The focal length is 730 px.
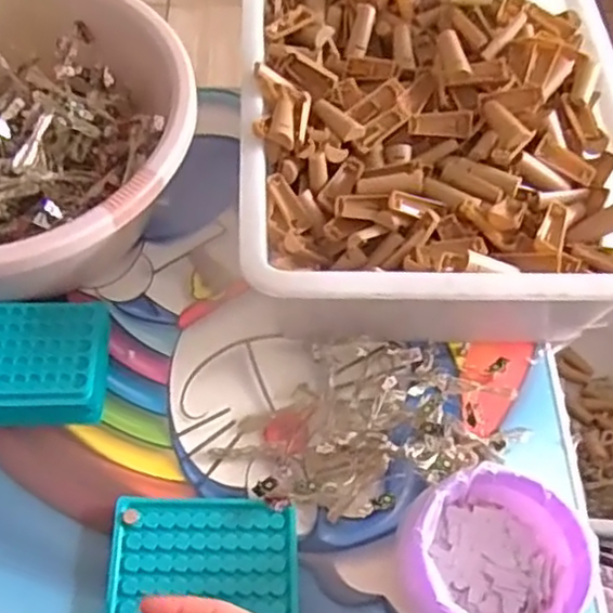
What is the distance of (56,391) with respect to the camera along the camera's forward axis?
0.54 m

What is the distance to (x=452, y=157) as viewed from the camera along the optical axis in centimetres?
59.4

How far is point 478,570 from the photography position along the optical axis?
1.601 ft

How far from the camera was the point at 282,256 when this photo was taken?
0.56m

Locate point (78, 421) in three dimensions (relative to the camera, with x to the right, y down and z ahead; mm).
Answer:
(-181, 92, 561)

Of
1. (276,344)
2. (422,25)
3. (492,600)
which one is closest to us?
(492,600)

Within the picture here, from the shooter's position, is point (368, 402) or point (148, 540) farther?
point (368, 402)

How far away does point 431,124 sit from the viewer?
0.60 meters

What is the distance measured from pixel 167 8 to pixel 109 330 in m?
1.27

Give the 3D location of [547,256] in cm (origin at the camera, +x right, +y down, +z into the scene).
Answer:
(17.5, -3.6, 54.4)

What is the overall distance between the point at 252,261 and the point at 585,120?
0.31m

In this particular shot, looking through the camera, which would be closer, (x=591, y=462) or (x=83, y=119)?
(x=83, y=119)

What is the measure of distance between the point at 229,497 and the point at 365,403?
130mm

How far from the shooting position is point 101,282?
0.64 meters

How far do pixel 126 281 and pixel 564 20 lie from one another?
0.47 meters

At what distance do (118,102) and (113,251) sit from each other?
0.14m

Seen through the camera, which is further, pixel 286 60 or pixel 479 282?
pixel 286 60

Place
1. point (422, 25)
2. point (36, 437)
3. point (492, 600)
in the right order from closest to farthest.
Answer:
point (492, 600) < point (36, 437) < point (422, 25)

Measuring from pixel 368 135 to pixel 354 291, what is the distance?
0.493 ft

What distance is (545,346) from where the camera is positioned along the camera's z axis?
0.64 meters

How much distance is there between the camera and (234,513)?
0.53 meters

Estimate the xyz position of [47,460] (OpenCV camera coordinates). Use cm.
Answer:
(-20.3, 12.1, 55.2)

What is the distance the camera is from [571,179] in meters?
0.59
